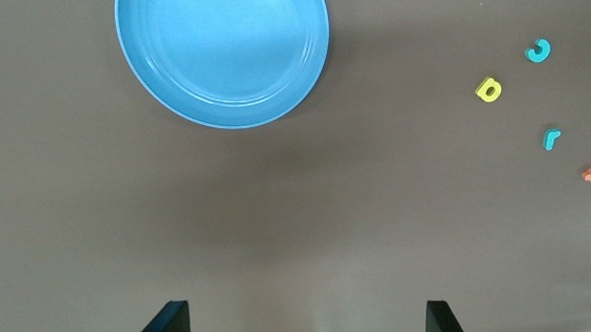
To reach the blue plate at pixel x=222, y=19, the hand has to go left.
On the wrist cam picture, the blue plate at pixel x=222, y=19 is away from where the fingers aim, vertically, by 17.8 centimetres up.
